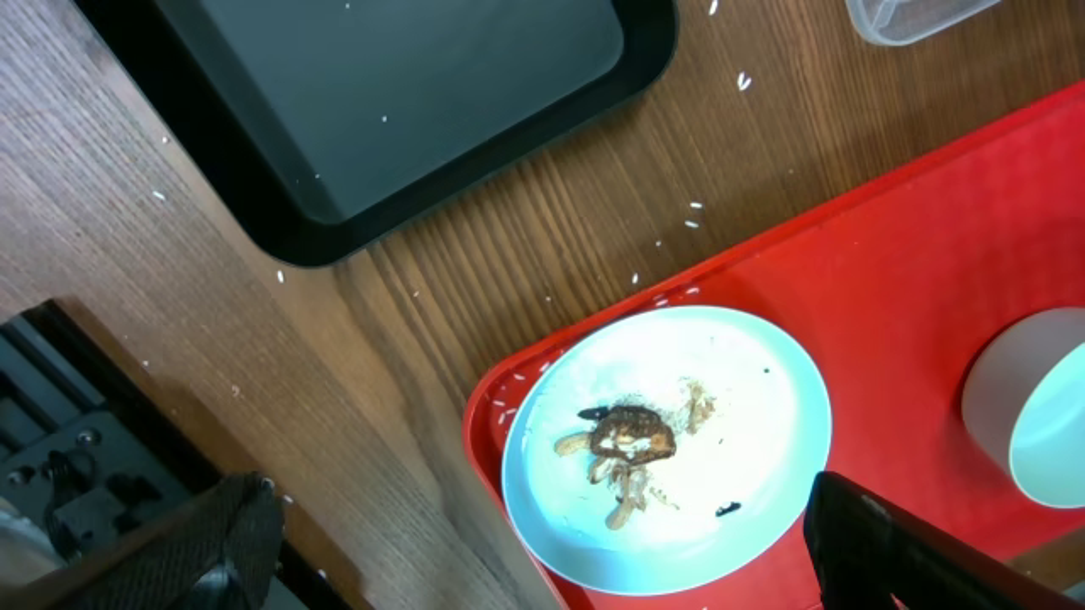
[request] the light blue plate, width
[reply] 183 mm
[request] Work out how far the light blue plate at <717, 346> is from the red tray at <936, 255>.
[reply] 134 mm
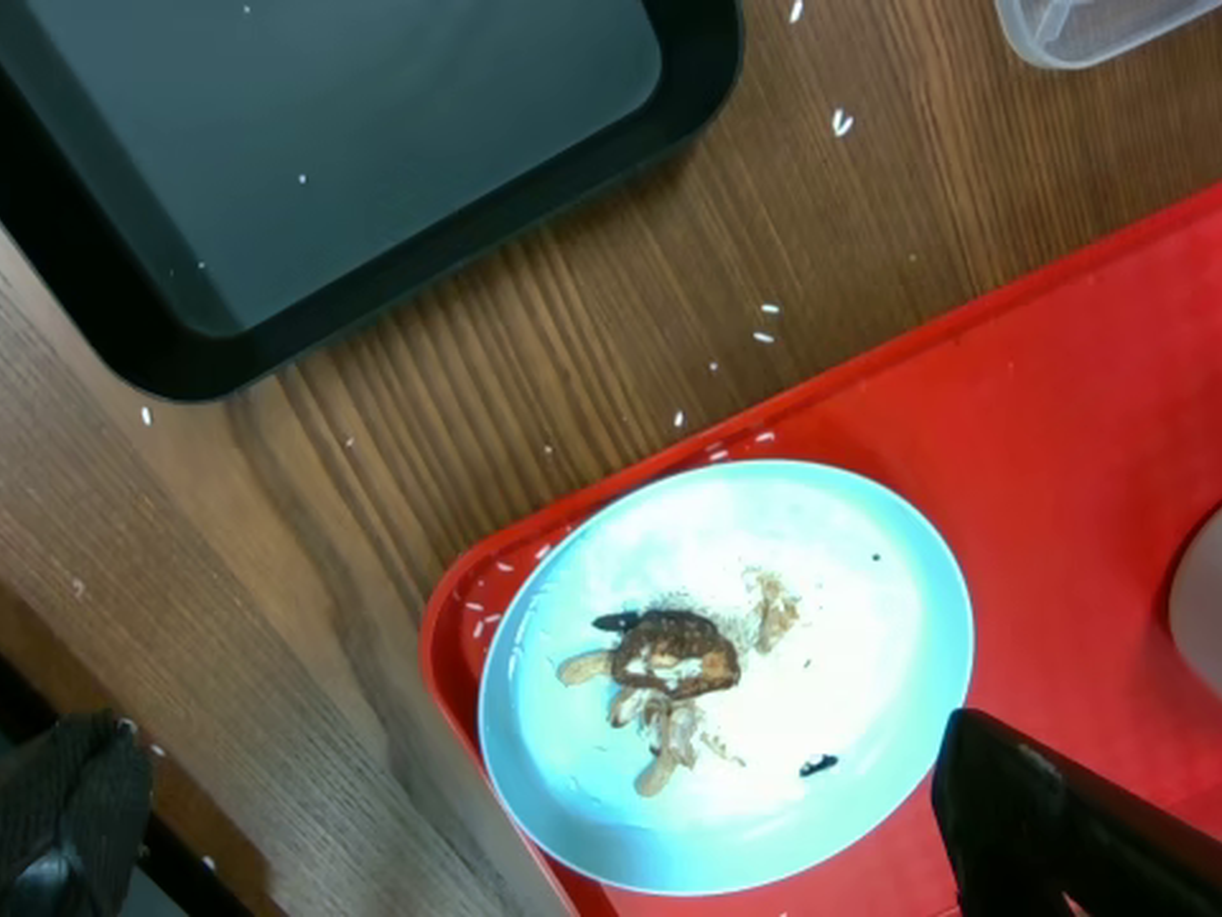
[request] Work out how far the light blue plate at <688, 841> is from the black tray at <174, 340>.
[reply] 270 mm
